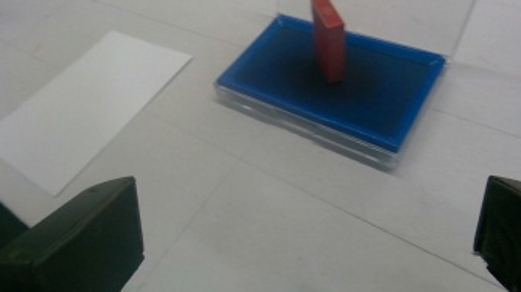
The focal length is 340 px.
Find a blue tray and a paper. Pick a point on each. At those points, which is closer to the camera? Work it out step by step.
Blue tray: pixel (367, 107), depth ≈ 20.7 cm
Paper: pixel (48, 139), depth ≈ 25.8 cm
Comparison: 20.7 < 25.8
Answer: blue tray
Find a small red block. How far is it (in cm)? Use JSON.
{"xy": [328, 22], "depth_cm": 18.7}
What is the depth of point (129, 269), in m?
0.084
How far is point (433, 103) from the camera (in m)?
0.221
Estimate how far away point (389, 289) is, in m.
0.164
